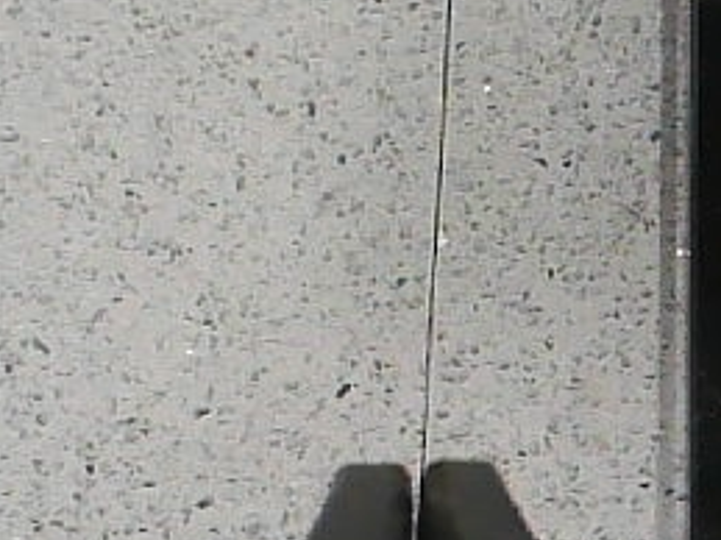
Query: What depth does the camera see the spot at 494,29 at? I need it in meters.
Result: 0.339 m
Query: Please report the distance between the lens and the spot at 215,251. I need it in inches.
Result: 12.7 in
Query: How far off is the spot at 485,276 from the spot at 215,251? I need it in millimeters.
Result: 63 mm
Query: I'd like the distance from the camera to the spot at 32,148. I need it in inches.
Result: 13.0 in
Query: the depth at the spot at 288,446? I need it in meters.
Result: 0.310 m
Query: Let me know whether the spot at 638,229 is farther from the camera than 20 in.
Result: no
